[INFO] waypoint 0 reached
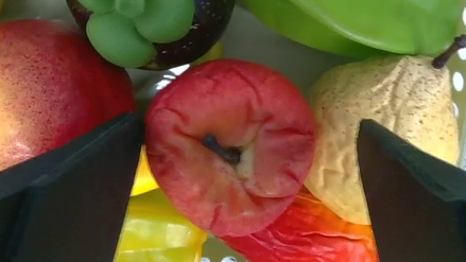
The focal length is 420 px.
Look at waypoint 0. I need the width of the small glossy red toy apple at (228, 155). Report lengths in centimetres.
5.7 cm
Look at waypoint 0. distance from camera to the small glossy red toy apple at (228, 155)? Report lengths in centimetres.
14.1 cm
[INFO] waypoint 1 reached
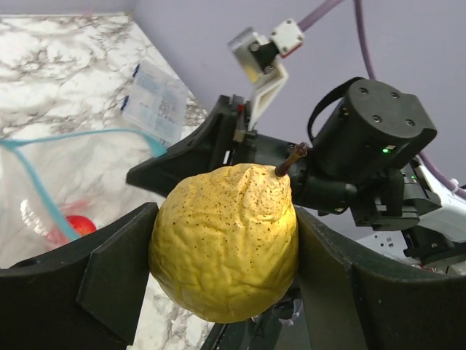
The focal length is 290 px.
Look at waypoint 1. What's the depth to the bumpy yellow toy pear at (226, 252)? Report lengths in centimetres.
10.5 cm
